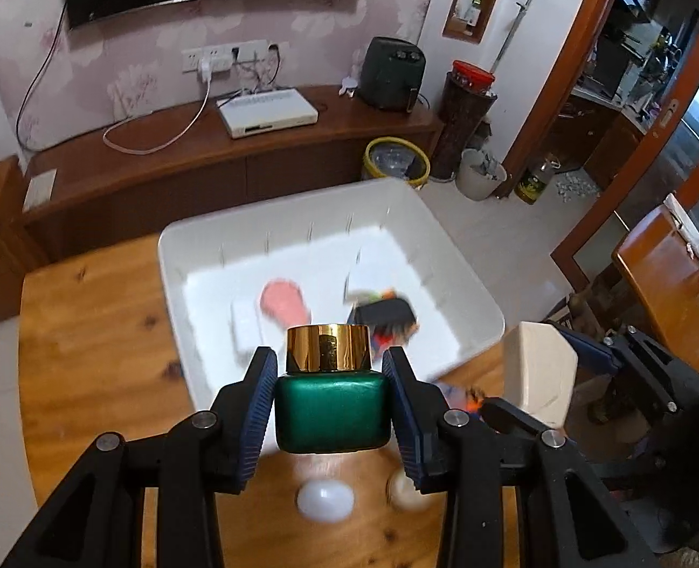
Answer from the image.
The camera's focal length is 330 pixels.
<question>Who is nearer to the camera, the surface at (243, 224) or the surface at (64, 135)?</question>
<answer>the surface at (243, 224)</answer>
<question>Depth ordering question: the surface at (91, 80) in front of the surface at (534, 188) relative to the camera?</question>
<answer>yes</answer>
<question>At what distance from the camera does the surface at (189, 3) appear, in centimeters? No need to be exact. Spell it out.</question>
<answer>seventy-one centimetres</answer>
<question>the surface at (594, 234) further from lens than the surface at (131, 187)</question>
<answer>yes</answer>
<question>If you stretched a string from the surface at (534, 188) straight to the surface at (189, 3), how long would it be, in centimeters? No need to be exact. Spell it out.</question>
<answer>one hundred ninety-one centimetres</answer>
